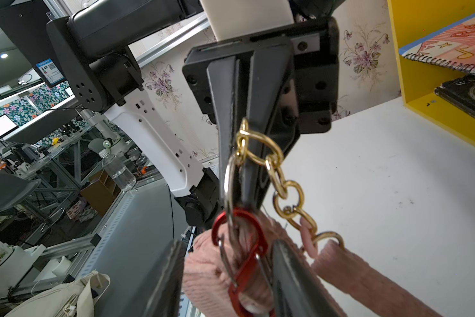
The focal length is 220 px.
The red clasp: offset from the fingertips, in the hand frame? right: 6 mm, then down: 9 mm, then back: 8 mm
